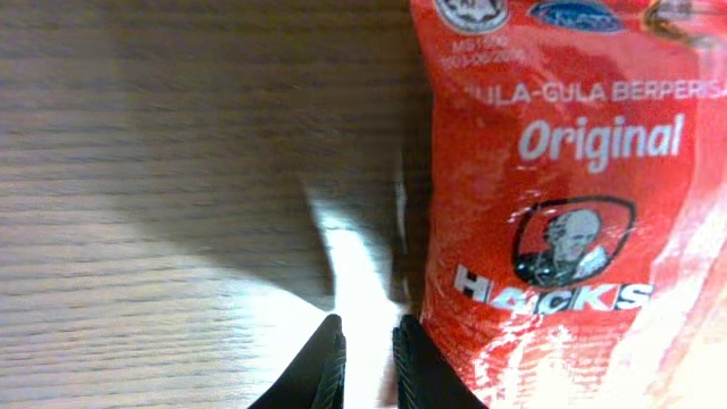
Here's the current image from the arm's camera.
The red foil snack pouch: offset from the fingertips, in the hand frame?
4.2 centimetres right, 2.4 centimetres up, 1.4 centimetres back

